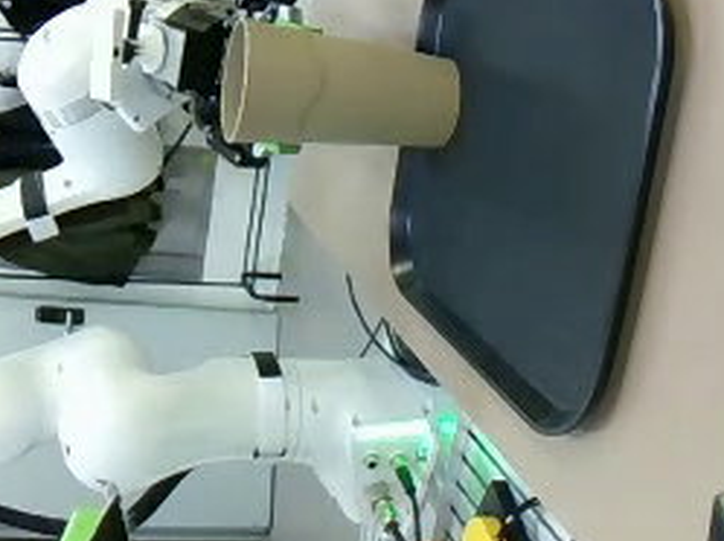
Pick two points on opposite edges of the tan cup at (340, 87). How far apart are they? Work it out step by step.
True size ≈ 6.9 cm
Endpoints: (339, 140), (341, 38)
Size in the image = √((341 − 339)² + (140 − 38)²) = 102 px
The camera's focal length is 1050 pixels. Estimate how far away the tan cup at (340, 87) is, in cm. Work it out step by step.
Depth = focal length × true size ÷ size in the image = 1050 × 6.9 ÷ 102 = 71.0 cm
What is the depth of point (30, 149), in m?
3.970
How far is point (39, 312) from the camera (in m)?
4.344
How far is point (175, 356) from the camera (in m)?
4.617
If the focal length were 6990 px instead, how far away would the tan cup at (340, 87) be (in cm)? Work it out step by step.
Depth = focal length × true size ÷ size in the image = 6990 × 6.9 ÷ 102 = 472.9 cm
